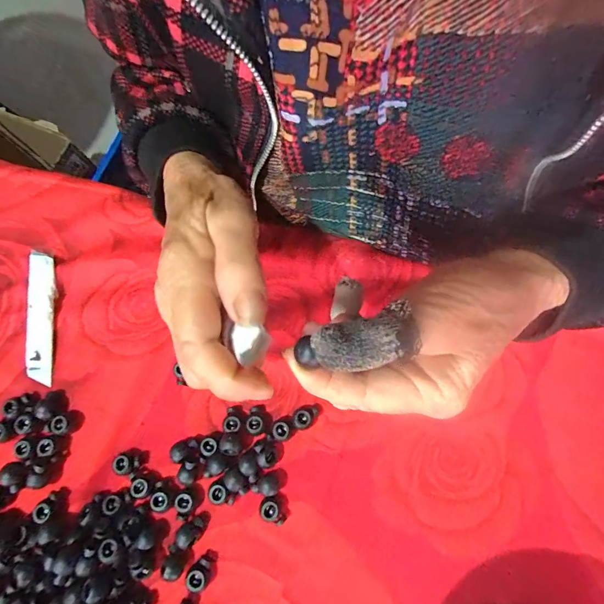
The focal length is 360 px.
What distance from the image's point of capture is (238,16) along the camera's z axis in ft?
0.51

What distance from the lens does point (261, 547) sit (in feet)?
0.80

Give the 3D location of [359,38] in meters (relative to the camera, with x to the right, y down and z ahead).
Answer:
(0.024, -0.108, 0.149)

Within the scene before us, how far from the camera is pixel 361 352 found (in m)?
0.16

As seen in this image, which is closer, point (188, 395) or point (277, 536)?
point (277, 536)

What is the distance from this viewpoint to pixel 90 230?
0.987 feet

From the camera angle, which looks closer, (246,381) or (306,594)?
(246,381)

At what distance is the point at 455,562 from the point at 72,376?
29.9 centimetres

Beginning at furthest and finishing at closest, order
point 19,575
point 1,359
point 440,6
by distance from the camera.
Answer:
point 1,359, point 19,575, point 440,6

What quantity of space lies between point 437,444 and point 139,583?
21.8cm

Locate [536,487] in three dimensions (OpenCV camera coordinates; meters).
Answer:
(0.160, 0.127, 0.248)

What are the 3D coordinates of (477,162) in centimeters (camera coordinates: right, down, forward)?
(9.1, -7.2, 18.7)

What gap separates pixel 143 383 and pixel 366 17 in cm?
26.1

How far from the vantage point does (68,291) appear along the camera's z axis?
28.5 cm

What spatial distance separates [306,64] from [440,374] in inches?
6.22

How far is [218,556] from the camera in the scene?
9.53 inches

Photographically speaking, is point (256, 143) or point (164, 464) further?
point (164, 464)

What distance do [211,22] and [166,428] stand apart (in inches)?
9.76

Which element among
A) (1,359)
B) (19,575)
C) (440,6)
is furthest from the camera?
(1,359)

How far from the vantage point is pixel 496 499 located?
24.8 cm

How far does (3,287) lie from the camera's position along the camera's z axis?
288 millimetres

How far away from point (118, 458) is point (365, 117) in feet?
0.88

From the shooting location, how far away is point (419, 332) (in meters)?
0.16
